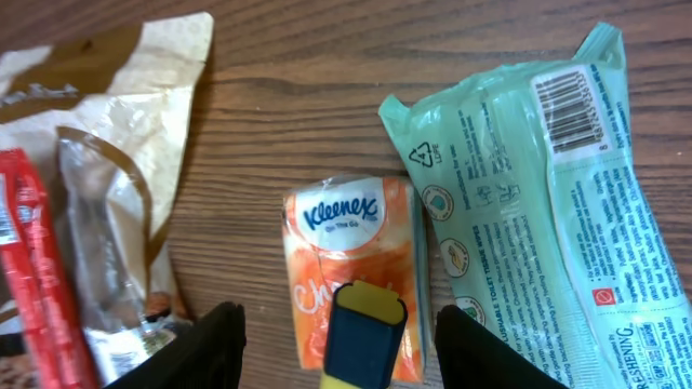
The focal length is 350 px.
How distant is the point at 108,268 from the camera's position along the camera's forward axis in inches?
6.35

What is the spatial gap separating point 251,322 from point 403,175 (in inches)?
4.20

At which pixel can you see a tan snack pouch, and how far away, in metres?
[119,97], 0.155 metres

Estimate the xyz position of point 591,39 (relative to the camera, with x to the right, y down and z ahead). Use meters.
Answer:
(0.087, -0.054, 0.121)

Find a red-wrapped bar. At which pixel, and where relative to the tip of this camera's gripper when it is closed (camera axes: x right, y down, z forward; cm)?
[32,281], offset (-14.4, 0.6, 6.6)

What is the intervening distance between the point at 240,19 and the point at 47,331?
0.17 meters

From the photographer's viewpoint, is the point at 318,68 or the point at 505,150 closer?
the point at 505,150

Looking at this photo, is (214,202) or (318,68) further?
(214,202)

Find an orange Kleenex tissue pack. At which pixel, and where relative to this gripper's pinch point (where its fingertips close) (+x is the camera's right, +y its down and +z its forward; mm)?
(346, 231), offset (2, -21, 33)

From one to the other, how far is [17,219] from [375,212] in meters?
0.16

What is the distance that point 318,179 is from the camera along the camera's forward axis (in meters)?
0.16

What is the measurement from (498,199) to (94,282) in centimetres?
17.7

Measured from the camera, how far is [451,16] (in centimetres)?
13.7

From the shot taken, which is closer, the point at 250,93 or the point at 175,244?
the point at 250,93

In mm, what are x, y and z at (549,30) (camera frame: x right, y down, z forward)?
(76, -59, 127)

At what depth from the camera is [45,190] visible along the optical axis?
0.521 ft

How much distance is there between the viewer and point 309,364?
141mm

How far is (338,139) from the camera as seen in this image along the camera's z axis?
0.15 meters

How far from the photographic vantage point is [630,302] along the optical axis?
105 millimetres

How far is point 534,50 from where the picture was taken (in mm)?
129
